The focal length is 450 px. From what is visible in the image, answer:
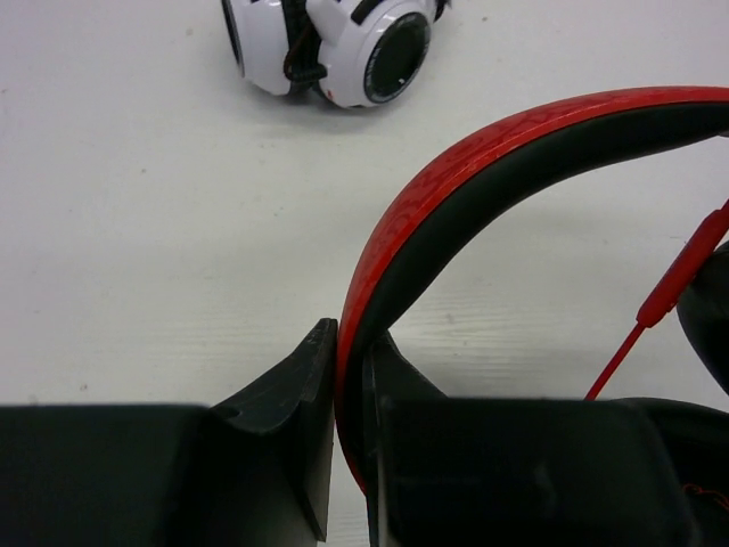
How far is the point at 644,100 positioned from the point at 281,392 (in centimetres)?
9.8

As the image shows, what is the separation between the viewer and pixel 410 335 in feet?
1.005

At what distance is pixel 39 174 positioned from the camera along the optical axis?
311mm

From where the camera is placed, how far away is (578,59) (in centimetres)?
40.2

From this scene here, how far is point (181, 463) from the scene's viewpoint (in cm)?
3.6

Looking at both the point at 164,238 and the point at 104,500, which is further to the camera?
the point at 164,238

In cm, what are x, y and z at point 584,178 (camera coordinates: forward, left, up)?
(36.3, -17.8, 8.3)

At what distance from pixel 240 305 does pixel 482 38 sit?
1.038ft

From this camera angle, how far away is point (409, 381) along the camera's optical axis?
0.298ft

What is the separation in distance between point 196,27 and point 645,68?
40.2 centimetres

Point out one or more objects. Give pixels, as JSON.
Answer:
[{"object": "red-and-black headband", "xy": [478, 137]}]

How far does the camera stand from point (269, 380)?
9.3cm

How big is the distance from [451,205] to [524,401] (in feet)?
0.233

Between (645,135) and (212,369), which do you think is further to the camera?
(212,369)

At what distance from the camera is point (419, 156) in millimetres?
351

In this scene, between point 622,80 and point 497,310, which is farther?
point 622,80

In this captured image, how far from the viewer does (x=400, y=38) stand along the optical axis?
295mm

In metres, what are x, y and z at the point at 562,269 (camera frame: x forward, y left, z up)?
(0.335, -0.147, 0.007)
